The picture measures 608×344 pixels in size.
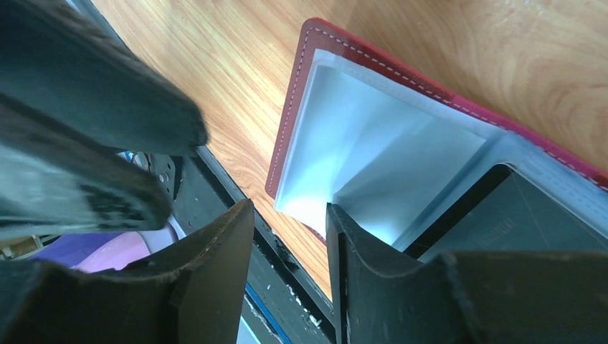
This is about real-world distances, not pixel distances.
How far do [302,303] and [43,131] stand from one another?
217 millimetres

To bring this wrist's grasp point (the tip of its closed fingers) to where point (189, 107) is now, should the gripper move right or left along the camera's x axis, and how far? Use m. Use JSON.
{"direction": "left", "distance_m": 0.019}

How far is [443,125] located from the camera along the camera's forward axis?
0.320ft

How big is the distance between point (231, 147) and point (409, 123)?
145mm

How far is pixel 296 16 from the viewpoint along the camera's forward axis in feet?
0.45

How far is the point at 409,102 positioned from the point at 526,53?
3.3cm

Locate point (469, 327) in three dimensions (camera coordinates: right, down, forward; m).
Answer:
(0.016, 0.015, 0.029)

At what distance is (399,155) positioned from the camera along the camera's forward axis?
4.41 inches

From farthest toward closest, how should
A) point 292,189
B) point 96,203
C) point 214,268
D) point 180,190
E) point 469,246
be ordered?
1. point 180,190
2. point 292,189
3. point 469,246
4. point 214,268
5. point 96,203

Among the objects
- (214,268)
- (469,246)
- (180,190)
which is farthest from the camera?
(180,190)

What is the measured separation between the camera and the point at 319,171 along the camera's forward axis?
137 mm

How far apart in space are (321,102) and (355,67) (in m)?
0.02

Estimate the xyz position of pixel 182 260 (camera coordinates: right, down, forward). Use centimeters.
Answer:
(-3.0, 2.3, 7.7)

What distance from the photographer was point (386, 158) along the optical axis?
4.54 inches

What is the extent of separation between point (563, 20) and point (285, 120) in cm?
9.3

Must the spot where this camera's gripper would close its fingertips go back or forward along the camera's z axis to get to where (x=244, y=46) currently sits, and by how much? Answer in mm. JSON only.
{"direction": "forward", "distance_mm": 21}

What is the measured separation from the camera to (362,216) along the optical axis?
0.14 metres

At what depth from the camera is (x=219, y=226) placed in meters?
0.11

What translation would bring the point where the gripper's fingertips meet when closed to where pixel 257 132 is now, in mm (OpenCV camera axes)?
(-21, -42, 41)

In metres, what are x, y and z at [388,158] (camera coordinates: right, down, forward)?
(0.033, -0.004, 0.115)

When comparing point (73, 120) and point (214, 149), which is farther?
point (214, 149)

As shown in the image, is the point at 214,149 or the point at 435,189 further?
the point at 214,149

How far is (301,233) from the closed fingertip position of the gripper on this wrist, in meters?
0.05

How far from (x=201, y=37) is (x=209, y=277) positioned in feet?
0.56

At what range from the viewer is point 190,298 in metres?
0.07

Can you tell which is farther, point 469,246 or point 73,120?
point 469,246

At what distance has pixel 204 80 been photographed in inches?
8.43
